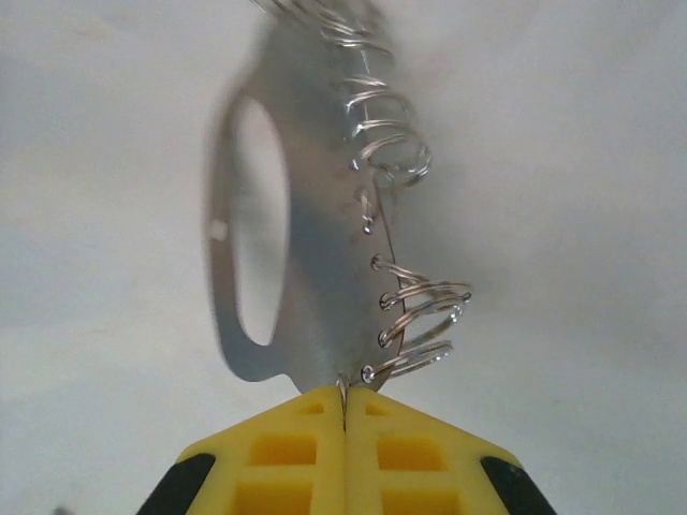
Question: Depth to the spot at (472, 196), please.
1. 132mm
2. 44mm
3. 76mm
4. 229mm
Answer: 1

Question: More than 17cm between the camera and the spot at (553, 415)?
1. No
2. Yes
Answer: 1

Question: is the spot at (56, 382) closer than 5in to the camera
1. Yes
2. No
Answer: 2

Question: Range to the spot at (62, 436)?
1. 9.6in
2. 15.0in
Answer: 1

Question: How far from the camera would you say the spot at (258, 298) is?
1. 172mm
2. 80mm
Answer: 1

